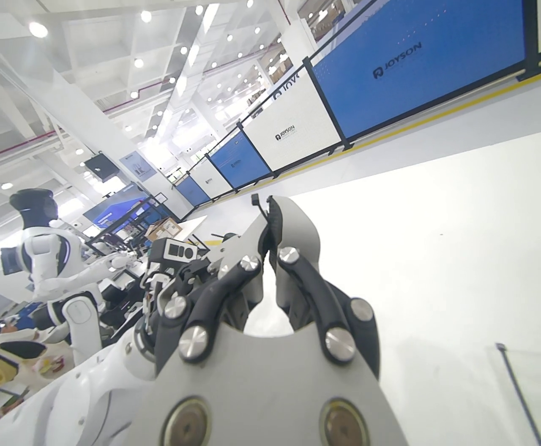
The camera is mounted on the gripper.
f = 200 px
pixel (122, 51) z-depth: 17 ft
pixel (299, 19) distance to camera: 23 ft
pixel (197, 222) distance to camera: 5 ft
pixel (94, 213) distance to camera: 13 ft
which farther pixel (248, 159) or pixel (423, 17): Pixel (248, 159)
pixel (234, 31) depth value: 22 ft
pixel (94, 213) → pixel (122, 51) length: 15 ft
